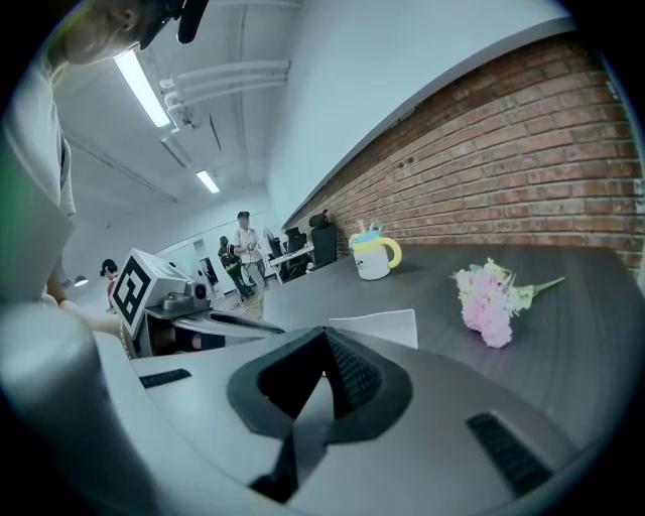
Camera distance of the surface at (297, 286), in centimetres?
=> 73.0 centimetres
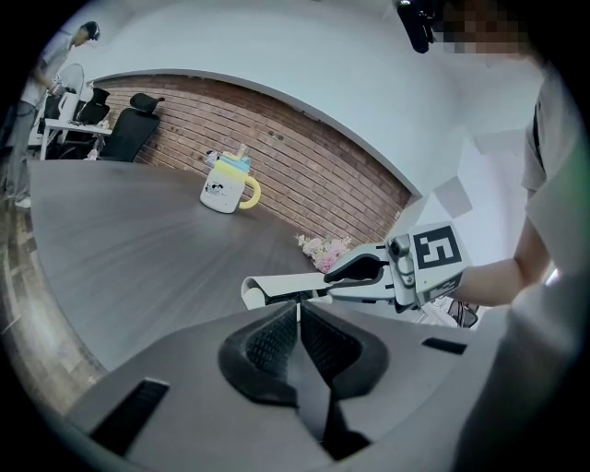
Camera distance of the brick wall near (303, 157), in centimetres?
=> 83.6 centimetres
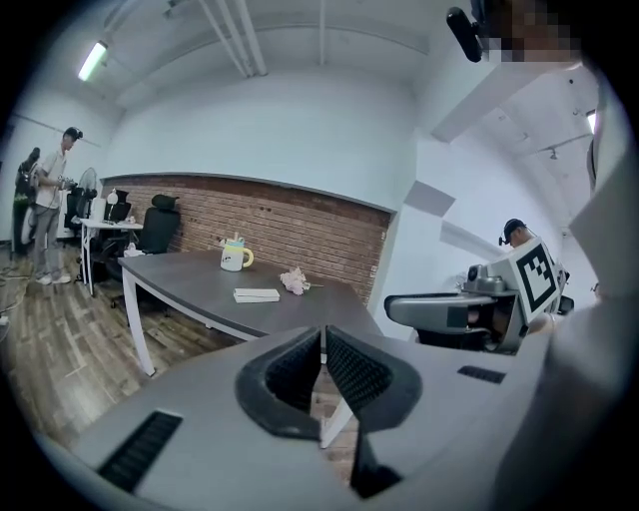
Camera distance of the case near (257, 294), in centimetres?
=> 51.5 centimetres
